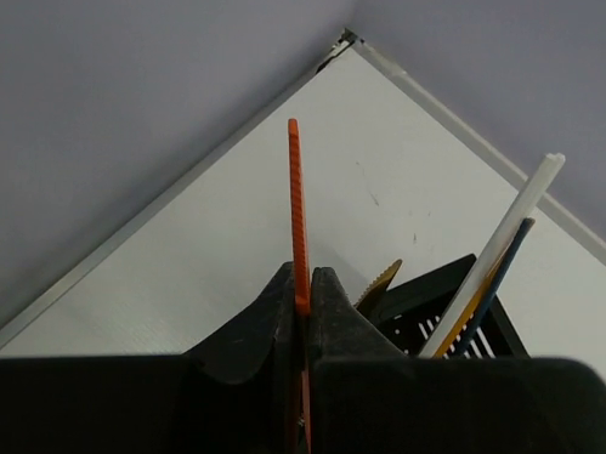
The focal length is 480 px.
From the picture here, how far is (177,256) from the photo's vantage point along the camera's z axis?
383 millimetres

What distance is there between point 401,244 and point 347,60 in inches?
8.51

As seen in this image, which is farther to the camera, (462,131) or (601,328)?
(462,131)

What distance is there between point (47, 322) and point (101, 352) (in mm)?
43

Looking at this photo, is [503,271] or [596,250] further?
[596,250]

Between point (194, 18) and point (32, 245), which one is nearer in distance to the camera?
point (194, 18)

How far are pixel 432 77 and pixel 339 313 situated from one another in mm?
484

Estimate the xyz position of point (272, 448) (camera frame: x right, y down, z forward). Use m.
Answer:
(-0.005, 0.039, 0.084)

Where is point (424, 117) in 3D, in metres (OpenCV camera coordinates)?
(0.133, -0.120, 0.513)

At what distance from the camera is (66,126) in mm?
269

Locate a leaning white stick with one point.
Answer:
(509, 231)

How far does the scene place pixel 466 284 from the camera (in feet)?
0.92

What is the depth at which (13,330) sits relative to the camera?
0.34 metres

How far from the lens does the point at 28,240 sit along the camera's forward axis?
1.056 ft

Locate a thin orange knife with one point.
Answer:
[295,196]

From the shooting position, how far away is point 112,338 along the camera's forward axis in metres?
0.35

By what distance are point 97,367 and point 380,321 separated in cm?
24.0

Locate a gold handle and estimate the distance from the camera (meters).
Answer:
[380,281], 0.234 meters

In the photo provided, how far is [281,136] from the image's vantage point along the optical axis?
0.45m

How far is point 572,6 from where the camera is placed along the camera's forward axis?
38.7 cm
